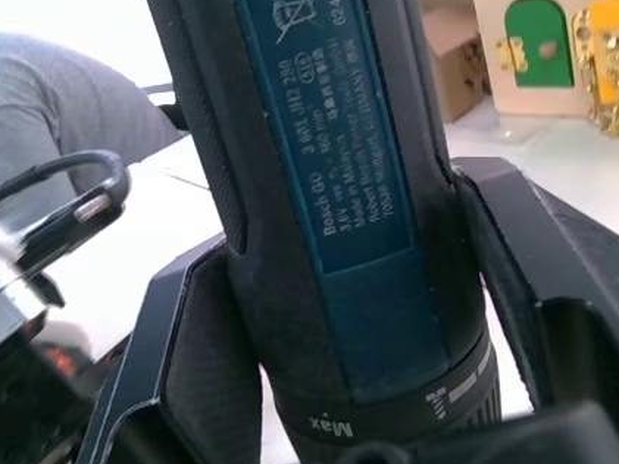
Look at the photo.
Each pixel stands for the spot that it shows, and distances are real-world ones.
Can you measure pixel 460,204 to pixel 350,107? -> A straight line from pixel 460,204 to pixel 350,107 would be 2.1 centimeters long.
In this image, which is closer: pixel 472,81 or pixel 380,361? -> Measured from the camera, the closer of pixel 472,81 and pixel 380,361 is pixel 380,361.
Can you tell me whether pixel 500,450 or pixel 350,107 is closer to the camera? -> Out of pixel 500,450 and pixel 350,107, closest to the camera is pixel 500,450.
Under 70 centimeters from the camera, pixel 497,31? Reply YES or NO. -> YES
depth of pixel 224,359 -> From the viewpoint of this photo, pixel 224,359 is 7.6 centimeters away.
